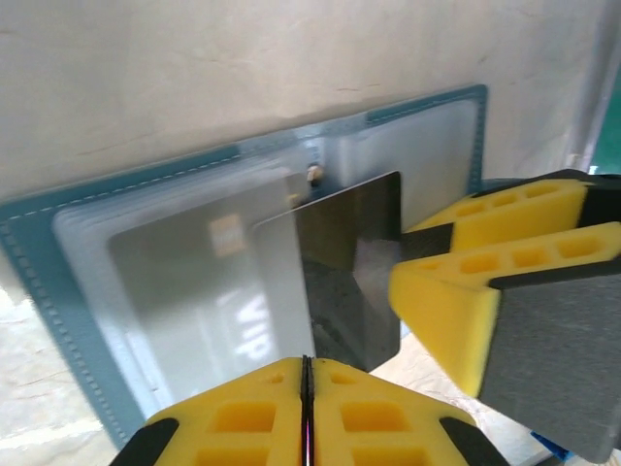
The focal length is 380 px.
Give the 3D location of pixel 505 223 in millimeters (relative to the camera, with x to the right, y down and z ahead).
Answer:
(69, -4, 130)

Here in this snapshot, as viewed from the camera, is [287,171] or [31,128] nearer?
[31,128]

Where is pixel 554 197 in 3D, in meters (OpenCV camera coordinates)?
(0.081, -0.012, 0.123)

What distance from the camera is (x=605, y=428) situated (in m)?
0.093

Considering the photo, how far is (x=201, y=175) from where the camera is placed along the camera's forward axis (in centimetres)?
9.9

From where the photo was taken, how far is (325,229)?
11.7 centimetres

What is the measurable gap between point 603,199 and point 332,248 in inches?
3.41

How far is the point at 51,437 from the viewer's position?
0.363 ft

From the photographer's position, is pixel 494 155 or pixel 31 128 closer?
pixel 31 128

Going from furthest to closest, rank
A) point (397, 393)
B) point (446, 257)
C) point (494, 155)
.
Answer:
1. point (494, 155)
2. point (446, 257)
3. point (397, 393)

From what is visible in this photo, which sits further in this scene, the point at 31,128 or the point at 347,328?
the point at 347,328

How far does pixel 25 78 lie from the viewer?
76 mm

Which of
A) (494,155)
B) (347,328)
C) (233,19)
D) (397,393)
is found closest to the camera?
(397,393)

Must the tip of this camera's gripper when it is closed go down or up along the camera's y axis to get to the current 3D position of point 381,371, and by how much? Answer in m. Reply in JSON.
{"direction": "down", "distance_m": 0.032}

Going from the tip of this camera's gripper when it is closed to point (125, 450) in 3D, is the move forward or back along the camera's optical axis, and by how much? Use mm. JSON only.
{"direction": "back", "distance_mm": 39}

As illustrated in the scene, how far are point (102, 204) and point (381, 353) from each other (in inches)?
4.71

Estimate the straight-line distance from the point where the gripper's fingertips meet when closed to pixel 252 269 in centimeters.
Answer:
3.4

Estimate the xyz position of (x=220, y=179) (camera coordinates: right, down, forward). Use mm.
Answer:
(-22, -14, 99)

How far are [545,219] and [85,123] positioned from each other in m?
0.137

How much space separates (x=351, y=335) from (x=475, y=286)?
0.059 metres

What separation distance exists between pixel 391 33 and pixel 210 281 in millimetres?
91

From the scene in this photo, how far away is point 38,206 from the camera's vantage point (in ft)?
0.276

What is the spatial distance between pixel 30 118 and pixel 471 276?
11.0cm

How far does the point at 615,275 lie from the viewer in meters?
0.079

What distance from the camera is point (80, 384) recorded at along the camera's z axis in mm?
100

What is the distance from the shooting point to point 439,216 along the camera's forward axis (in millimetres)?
146

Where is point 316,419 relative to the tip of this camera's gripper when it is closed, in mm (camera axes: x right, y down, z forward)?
(1, -5, -31)
